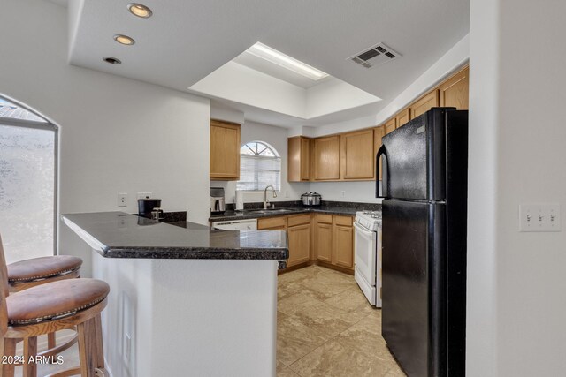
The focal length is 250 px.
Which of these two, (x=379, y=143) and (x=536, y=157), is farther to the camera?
(x=379, y=143)

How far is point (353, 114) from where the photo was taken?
12.3 ft

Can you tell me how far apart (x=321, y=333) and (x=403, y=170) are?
1562 mm

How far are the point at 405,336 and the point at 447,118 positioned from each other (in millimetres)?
1379

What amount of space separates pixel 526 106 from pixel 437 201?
1.80ft

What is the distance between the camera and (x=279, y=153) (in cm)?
466

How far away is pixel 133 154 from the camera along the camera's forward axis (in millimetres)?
2508

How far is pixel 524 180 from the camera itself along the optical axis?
1.10m

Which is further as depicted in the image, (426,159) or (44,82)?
(44,82)

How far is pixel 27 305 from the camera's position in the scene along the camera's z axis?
3.42 ft

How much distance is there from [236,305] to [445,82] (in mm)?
2336

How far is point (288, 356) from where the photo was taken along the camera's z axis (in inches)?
74.8

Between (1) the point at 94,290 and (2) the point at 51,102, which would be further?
(2) the point at 51,102

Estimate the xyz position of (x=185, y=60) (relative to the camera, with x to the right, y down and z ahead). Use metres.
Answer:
(-0.83, -1.09, 2.14)

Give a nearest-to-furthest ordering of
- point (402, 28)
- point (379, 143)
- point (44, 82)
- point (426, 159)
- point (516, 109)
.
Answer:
point (516, 109) < point (426, 159) < point (402, 28) < point (44, 82) < point (379, 143)

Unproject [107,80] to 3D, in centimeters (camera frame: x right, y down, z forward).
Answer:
(-166, -102, 237)

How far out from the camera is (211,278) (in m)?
1.02

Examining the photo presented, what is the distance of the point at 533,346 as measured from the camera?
110 cm

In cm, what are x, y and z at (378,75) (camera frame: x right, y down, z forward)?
(95, -112, 248)

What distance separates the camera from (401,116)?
2998 mm

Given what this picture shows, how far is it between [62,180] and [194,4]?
5.92 ft

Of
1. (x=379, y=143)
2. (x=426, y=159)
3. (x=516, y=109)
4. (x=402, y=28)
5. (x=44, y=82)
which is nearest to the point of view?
(x=516, y=109)

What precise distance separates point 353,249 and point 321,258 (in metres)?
0.66
